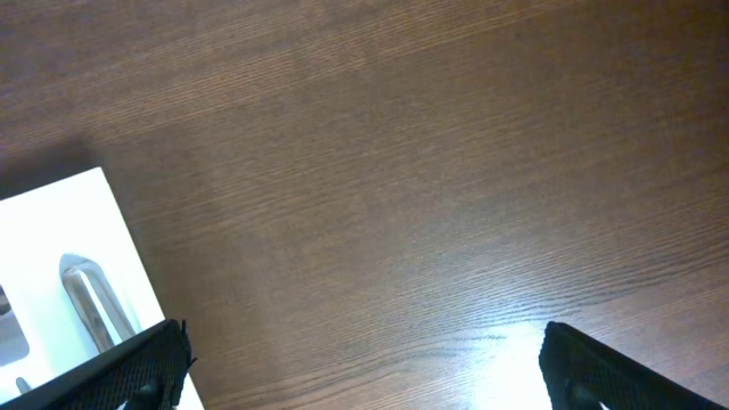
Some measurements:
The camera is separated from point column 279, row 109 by 31.7cm.
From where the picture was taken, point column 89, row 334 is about 30.3cm away.
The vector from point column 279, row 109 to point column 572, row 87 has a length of 26.5cm.
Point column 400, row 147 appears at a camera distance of 32.6cm.
